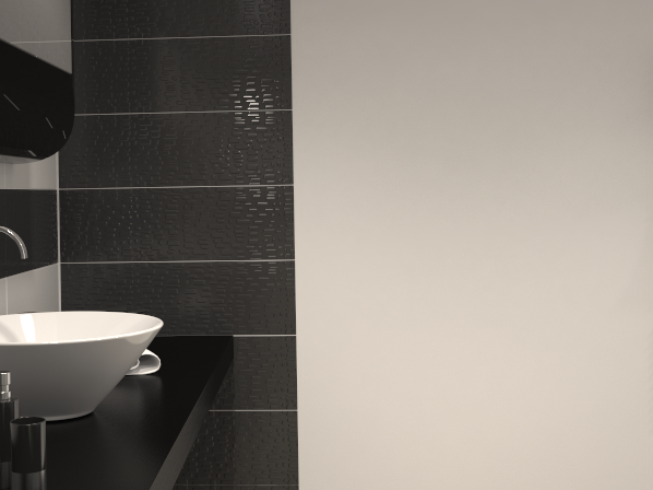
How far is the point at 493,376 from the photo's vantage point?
3660 mm

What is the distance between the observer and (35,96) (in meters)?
2.46

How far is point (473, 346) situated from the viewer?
365 cm

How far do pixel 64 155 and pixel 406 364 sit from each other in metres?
1.50

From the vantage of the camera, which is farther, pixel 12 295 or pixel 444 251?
pixel 444 251

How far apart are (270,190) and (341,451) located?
3.29 ft

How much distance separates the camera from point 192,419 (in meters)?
2.38

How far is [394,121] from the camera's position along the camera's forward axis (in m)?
3.60

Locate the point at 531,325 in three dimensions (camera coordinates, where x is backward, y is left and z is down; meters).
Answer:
(-3.65, -0.75, 0.29)

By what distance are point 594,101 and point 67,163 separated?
1968 mm

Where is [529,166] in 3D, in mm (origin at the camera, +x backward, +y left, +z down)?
(-3621, -740, -289)

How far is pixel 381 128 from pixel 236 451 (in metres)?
1.32

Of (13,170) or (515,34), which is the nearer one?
(13,170)

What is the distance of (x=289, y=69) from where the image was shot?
358 centimetres

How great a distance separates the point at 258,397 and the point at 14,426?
2.01 meters

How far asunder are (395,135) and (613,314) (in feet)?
3.37

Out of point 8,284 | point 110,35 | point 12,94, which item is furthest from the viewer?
point 110,35

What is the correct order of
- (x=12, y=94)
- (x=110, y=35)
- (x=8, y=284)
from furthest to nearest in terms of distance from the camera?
(x=110, y=35) > (x=8, y=284) > (x=12, y=94)

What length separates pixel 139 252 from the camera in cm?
361

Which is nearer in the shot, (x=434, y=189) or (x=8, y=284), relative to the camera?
(x=8, y=284)

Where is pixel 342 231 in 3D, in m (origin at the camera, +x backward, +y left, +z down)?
(-3.62, -0.06, -0.05)

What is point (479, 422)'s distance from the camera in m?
3.67

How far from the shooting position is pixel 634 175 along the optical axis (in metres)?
3.63
